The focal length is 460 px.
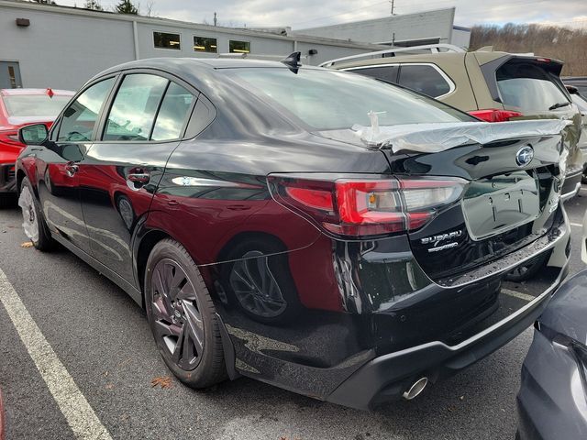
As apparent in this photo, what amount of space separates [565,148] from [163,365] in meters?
2.44

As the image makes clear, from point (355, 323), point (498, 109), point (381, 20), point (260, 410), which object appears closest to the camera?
point (355, 323)

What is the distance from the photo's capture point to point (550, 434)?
1.23 m

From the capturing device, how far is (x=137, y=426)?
2078mm

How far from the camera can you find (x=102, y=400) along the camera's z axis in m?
2.25

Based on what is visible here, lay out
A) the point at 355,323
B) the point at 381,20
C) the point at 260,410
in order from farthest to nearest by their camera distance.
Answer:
the point at 381,20
the point at 260,410
the point at 355,323

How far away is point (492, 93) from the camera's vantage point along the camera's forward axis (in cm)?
449

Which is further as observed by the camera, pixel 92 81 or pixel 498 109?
pixel 498 109

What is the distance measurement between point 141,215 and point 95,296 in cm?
140

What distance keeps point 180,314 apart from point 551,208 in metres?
1.91

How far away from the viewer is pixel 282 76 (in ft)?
8.35

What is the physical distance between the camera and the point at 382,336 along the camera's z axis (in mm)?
1549

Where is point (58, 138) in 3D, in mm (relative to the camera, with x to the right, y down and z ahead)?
(-1847, -637, 3637)

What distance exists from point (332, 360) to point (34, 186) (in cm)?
350

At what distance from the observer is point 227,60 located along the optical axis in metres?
2.64

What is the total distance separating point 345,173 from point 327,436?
119 cm

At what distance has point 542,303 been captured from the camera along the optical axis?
7.08ft

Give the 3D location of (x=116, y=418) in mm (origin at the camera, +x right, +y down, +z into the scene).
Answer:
(-813, 910, 2123)

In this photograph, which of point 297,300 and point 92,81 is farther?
point 92,81

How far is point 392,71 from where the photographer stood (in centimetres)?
571

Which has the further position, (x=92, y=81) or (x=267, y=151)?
(x=92, y=81)

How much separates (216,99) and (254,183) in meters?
0.60

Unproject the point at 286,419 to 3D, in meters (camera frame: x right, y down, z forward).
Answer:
(-0.03, 0.92, 2.13)
